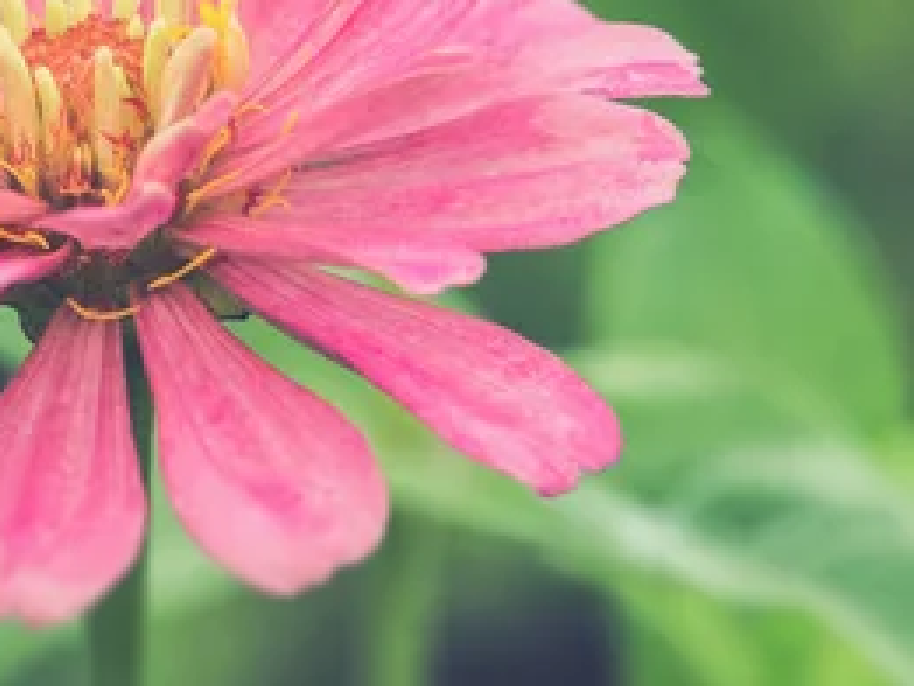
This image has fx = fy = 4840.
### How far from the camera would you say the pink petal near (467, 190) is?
23.7 cm

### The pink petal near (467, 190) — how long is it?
2.4 cm

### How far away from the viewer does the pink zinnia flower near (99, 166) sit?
25.0 cm

